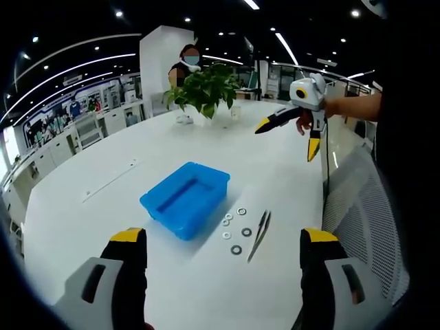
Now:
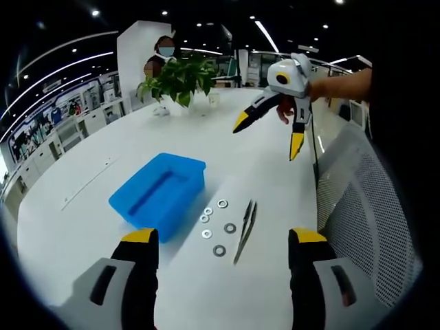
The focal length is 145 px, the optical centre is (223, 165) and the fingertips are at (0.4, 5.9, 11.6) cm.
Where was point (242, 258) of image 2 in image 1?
[255, 257]
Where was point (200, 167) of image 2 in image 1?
[225, 178]
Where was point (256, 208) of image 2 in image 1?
[270, 217]
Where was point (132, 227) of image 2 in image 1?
[159, 224]
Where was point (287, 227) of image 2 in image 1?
[299, 229]
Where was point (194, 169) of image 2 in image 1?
[219, 180]
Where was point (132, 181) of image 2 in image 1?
[162, 185]
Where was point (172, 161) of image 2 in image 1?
[199, 170]
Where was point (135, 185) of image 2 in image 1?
[164, 189]
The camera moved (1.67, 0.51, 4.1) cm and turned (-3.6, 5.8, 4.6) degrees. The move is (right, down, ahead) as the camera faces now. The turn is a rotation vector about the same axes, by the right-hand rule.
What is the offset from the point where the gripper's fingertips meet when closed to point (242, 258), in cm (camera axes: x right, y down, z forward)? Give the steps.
Same point in image 1: (255, 257)
Lens distortion: too large to triangulate
Depth ≈ 17.5 cm
Right of the camera ≈ 2.8 cm
Down from the camera ≈ 13.3 cm
From the fingertips = (right, down, depth) - fingertips = (2.8, 13.3, 17.5) - (0.4, 5.9, 11.6) = (2.4, 7.4, 5.9) cm
Between the fingers? no
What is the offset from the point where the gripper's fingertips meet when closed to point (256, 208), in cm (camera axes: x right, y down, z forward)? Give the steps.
Same point in image 1: (270, 217)
Lens distortion: small
Without the rotation = (270, 217) rotated by (3.6, -5.8, -4.6) degrees = (257, 203)
Disparity in y = 203 - 208 = -5 px, too small to triangulate
Depth ≈ 24.7 cm
Right of the camera ≈ 6.0 cm
Down from the camera ≈ 7.8 cm
From the fingertips = (right, down, depth) - fingertips = (6.0, 7.8, 24.7) - (0.4, 5.9, 11.6) = (5.6, 1.9, 13.1) cm
Between the fingers? no
